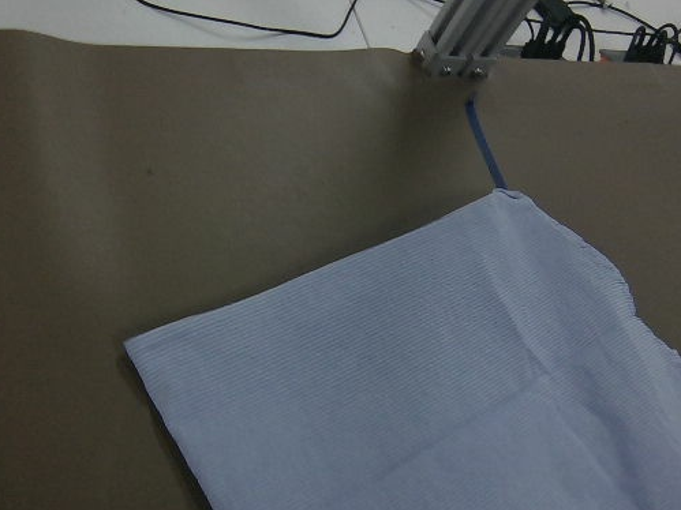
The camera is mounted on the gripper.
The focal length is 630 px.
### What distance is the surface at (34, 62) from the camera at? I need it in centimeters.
Somewhere near 42.9 centimeters.

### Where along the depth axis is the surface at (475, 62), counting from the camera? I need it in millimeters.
Depth: 555 millimeters.

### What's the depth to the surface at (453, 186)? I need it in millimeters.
About 506 millimeters.

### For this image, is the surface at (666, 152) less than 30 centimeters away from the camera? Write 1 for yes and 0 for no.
0

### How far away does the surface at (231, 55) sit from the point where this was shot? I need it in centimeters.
Maybe 49.5 centimeters.

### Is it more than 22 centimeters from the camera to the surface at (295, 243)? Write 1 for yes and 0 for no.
1

